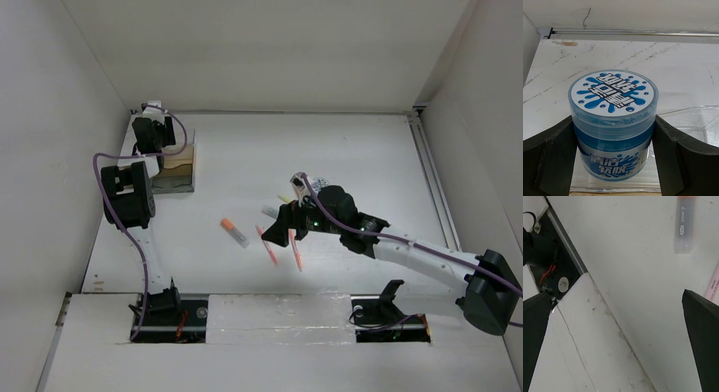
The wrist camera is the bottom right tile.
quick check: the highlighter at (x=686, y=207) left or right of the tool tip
right
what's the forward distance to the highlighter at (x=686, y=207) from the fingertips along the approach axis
approx. 17.4 centimeters
